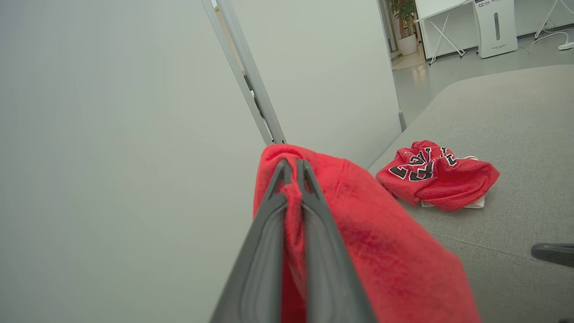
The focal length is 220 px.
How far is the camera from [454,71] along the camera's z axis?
2.393 metres

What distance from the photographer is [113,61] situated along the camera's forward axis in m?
0.430

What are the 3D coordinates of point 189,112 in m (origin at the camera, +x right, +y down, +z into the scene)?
(-0.241, -0.105, 0.536)

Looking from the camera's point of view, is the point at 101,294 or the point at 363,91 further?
the point at 363,91

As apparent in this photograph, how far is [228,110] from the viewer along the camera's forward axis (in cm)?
60.6

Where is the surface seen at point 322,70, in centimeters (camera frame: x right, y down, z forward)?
(13.4, -32.5, 84.5)

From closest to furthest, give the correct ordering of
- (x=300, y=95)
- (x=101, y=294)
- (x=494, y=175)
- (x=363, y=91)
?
1. (x=494, y=175)
2. (x=101, y=294)
3. (x=300, y=95)
4. (x=363, y=91)

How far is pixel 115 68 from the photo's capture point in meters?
0.433

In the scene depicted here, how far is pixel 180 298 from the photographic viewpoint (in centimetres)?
52.4

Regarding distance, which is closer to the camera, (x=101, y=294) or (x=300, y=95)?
(x=101, y=294)

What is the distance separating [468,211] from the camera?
1.266 feet

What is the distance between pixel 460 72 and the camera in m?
2.274

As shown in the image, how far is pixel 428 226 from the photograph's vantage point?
40.9 centimetres

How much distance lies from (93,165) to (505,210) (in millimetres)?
751

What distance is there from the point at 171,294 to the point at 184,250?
0.333 ft

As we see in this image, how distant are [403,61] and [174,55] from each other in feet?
14.946

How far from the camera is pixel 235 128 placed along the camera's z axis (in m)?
0.620

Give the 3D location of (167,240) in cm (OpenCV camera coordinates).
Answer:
(-27.9, 19.8, 50.4)

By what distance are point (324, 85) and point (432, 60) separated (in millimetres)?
3216

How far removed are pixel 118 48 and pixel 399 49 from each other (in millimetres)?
4883

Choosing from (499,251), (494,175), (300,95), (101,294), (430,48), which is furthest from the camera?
(430,48)

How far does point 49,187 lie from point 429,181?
702 mm

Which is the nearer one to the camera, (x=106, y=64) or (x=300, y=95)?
(x=106, y=64)
